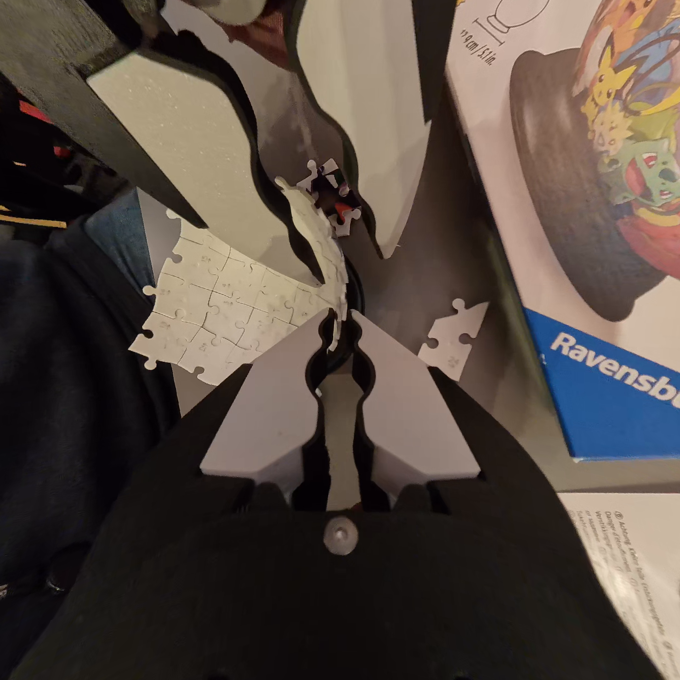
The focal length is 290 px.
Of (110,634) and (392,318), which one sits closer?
(110,634)

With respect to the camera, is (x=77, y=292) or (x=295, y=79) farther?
(x=77, y=292)

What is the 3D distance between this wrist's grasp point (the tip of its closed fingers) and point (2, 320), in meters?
0.272

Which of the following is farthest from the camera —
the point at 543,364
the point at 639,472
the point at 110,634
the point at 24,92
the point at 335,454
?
the point at 335,454

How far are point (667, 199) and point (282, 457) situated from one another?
0.377 feet

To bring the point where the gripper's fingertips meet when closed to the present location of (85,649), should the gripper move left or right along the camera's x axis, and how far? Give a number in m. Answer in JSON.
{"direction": "left", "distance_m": 0.034}

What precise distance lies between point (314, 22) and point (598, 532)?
0.640ft

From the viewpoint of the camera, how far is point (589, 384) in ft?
0.267

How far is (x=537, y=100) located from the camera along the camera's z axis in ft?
0.278

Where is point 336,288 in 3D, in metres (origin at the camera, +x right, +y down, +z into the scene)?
(-0.002, -0.025, 0.139)

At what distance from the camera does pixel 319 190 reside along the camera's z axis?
0.570 ft

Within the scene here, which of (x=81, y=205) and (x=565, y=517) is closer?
(x=565, y=517)

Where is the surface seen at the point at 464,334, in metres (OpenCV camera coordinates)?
(0.062, -0.003, 0.142)

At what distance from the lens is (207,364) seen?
17.8cm

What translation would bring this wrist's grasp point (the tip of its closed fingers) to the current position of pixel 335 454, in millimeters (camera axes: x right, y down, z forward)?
(-3, 88, 30)

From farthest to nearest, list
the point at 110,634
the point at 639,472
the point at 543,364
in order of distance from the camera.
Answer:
the point at 639,472 → the point at 543,364 → the point at 110,634

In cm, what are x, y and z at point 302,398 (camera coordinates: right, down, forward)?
(-1.1, 1.7, 8.2)

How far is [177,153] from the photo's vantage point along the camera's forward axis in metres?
0.075

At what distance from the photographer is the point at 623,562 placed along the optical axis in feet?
0.378

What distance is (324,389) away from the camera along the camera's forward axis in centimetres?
18.5

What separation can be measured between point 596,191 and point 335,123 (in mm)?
74

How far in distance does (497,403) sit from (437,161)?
124 mm

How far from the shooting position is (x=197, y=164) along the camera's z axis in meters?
0.078

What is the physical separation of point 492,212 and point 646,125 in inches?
1.48

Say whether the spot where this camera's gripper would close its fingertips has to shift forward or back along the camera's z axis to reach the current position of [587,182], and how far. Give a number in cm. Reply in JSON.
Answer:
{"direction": "back", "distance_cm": 7.3}

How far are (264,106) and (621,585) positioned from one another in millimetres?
323

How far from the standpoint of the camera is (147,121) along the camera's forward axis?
0.069 meters
